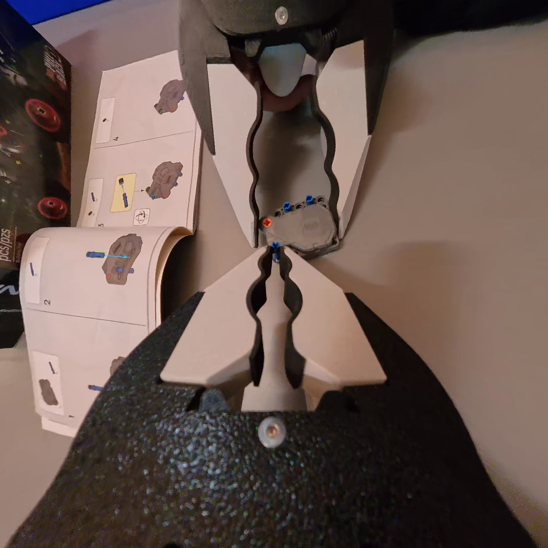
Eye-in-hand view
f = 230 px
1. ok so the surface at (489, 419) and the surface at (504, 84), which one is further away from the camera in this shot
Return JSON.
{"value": "surface at (504, 84)"}
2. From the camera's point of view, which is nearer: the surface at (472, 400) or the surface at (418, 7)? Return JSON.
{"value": "surface at (472, 400)"}
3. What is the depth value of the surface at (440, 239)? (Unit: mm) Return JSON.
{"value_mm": 156}
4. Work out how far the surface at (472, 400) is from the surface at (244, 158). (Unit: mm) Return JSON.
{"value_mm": 197}
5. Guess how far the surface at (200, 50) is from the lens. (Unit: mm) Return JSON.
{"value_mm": 111}
